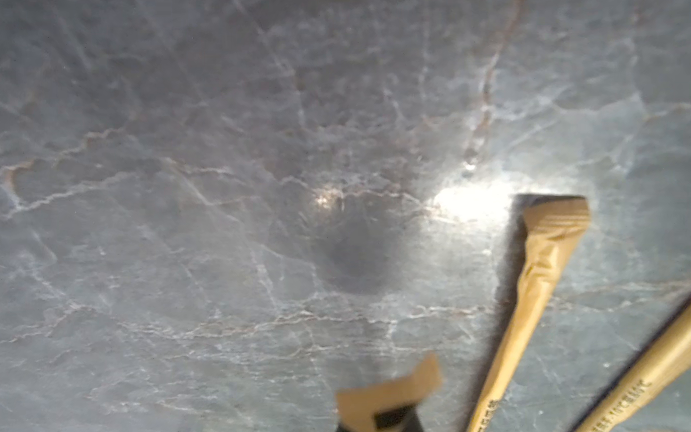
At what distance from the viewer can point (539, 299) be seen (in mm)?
90

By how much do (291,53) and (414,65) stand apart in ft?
0.08

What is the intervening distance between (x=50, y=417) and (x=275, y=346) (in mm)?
166

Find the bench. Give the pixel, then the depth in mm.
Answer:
(143, 129), 83 mm

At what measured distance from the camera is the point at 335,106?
73 mm

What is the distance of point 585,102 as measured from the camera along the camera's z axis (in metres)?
0.07

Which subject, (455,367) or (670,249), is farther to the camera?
(455,367)

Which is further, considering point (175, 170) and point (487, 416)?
point (487, 416)

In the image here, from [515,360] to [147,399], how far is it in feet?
0.56

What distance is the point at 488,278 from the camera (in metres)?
0.10

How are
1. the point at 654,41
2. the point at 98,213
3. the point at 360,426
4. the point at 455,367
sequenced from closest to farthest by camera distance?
the point at 654,41 → the point at 360,426 → the point at 98,213 → the point at 455,367

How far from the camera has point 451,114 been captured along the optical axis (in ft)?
0.23

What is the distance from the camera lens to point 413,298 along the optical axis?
0.349 feet

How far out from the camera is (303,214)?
0.09 m

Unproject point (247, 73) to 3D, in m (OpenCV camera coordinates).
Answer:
(-0.019, -0.027, 0.071)

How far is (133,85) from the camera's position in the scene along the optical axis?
0.08 m

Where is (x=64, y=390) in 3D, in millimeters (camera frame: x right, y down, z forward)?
(-138, 81, 179)

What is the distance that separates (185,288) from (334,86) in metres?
0.08
